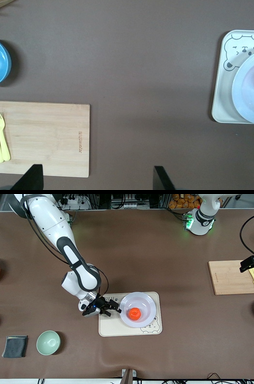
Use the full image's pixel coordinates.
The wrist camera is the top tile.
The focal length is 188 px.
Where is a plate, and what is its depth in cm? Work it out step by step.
Location: (246, 91)
Opposite edges: (247, 59), (247, 120)
Apparent span = 120 − 59 = 61 px
True span ≈ 18.2 cm
Depth = focal length × true span ÷ apparent span = 188 × 18.2 ÷ 61 = 56.1 cm
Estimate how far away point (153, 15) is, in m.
0.515
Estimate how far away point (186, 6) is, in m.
0.509
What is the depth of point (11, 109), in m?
0.558
